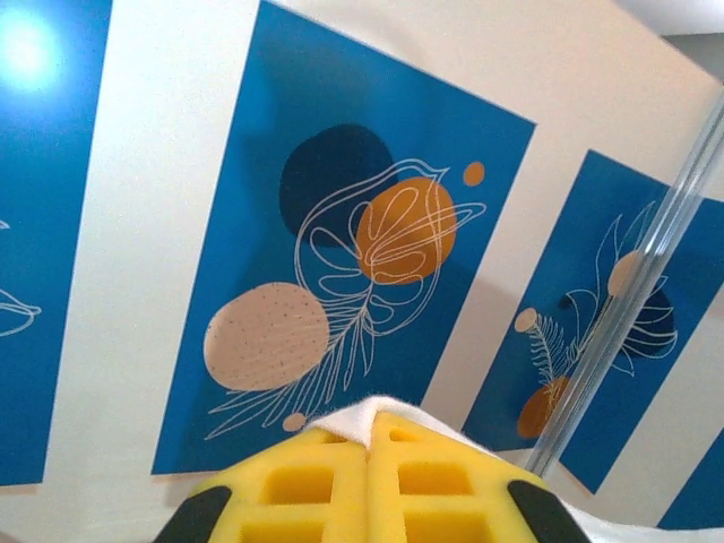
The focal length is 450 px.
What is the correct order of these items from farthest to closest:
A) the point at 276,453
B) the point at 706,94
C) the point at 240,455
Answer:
the point at 706,94
the point at 240,455
the point at 276,453

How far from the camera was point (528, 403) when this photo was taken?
2.985ft

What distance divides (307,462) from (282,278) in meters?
0.508

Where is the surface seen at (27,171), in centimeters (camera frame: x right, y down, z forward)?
(-31.7, -9.4, 41.6)

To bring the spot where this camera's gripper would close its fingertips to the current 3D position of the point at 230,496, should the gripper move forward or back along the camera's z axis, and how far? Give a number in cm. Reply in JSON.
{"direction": "back", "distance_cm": 3.2}

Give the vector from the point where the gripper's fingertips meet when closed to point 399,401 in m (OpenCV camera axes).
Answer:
(0.061, 0.184, 0.655)

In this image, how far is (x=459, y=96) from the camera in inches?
22.56

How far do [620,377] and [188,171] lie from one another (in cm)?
88.0

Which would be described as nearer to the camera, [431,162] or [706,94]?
[431,162]

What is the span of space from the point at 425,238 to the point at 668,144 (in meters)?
0.501

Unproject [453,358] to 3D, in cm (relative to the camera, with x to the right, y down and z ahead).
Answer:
(15.5, 14.9, 76.2)

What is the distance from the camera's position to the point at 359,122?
53.2 centimetres

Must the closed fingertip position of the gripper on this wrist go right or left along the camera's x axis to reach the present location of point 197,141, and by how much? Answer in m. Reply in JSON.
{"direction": "left", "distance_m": 0.176}

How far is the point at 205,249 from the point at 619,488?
34.93 inches

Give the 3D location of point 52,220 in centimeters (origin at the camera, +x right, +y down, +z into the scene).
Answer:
(-31.0, -5.1, 44.0)

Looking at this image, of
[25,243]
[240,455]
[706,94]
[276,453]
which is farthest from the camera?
[706,94]

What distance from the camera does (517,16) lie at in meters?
0.562

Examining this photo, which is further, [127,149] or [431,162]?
[431,162]

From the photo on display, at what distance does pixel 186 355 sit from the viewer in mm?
558

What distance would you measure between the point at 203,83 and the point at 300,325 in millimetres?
319

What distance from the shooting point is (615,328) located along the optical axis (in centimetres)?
89.4

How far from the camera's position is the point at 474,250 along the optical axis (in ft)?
2.252

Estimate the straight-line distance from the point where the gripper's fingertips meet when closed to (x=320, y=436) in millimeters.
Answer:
17

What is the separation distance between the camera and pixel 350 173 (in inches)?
21.74

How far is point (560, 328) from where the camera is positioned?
85.5 cm

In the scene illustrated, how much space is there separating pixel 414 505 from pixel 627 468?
1004mm

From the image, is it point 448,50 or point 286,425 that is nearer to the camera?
point 448,50
